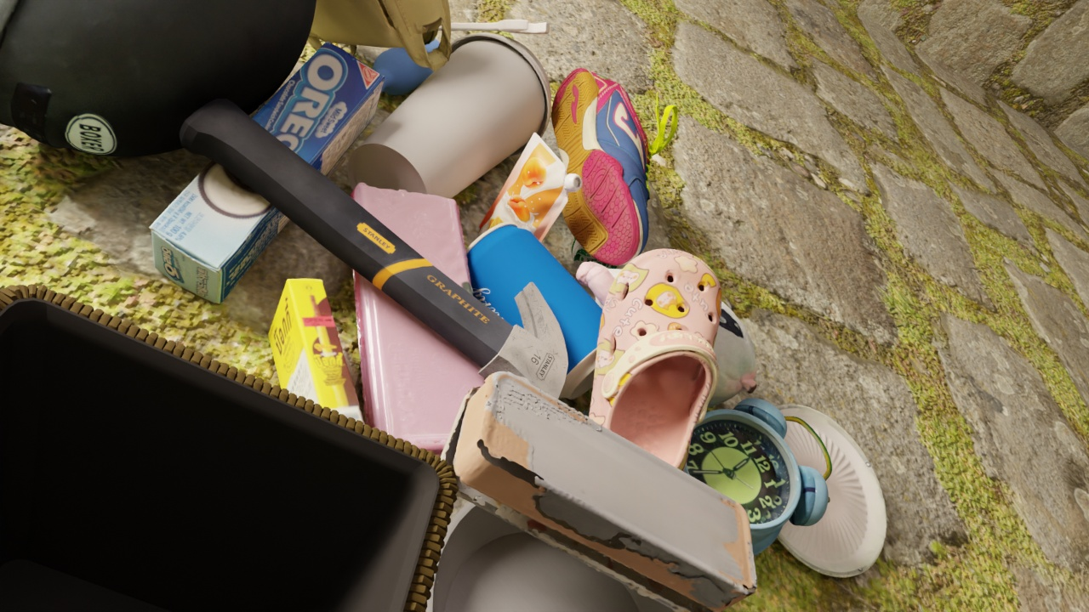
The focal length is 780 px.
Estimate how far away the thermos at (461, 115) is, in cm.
74.7
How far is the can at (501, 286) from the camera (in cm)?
65.6
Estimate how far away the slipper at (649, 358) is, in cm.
57.1
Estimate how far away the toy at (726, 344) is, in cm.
69.0
